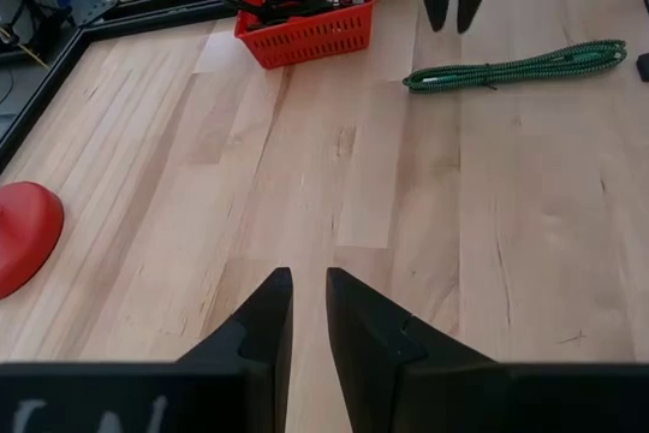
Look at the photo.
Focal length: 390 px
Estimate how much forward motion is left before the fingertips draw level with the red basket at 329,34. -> About 36.3cm, forward only.
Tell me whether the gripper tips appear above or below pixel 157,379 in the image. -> In the image, the gripper tips are above pixel 157,379.
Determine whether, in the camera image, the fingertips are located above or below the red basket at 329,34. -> In the camera image, the fingertips are below the red basket at 329,34.
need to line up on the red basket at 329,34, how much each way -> Move 4.7cm to the right and 10.1cm up to align with the red basket at 329,34.
